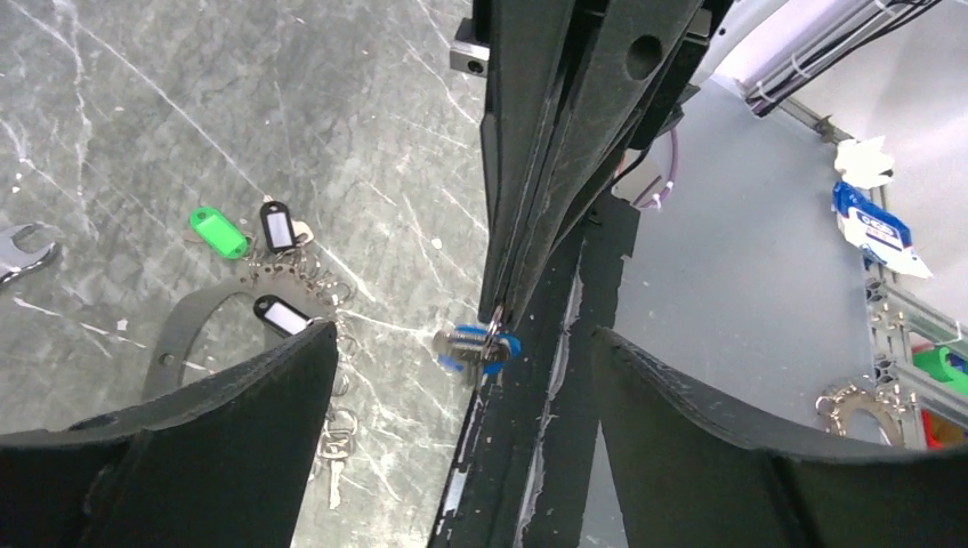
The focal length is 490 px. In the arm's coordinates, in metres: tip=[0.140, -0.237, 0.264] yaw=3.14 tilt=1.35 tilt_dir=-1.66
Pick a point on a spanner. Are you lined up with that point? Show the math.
Spanner: at (25, 265)
Where the gripper would land, going straight down: (350, 436)
Offset right in the image ≈ -0.225 m
Offset up in the image ≈ 0.094 m
Image right, in the arm's axes = (cos(yaw), sin(yaw)) = (cos(3.14), sin(3.14)) = (-1.000, 0.002)
Image up, in the arm's axes = (-sin(yaw), cos(yaw)) = (-0.002, -1.000)
Move = offset right × image right + offset up × image up = -0.225 × (-1.000, 0.002) + 0.094 × (-0.002, -1.000) = (0.225, -0.094) m
New position = tip + move = (0.140, -0.237) + (0.225, -0.094) = (0.365, -0.331) m
Distance to move = √(0.225² + (-0.094)²) = 0.244 m
Lined up (within 0.02 m)? 0.244 ≥ 0.02, so no
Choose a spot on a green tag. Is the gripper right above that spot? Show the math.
Green tag: at (212, 227)
Where the gripper would land, going straight down: (350, 436)
Offset right in the image ≈ -0.124 m
Offset up in the image ≈ 0.144 m
Image right, in the arm's axes = (cos(yaw), sin(yaw)) = (cos(3.14), sin(3.14)) = (-1.000, 0.002)
Image up, in the arm's axes = (-sin(yaw), cos(yaw)) = (-0.002, -1.000)
Move = offset right × image right + offset up × image up = -0.124 × (-1.000, 0.002) + 0.144 × (-0.002, -1.000) = (0.124, -0.144) m
New position = tip + move = (0.140, -0.237) + (0.124, -0.144) = (0.264, -0.381) m
Distance to move = √(0.124² + (-0.144)²) = 0.190 m
Lined up (within 0.02 m)? 0.190 ≥ 0.02, so no
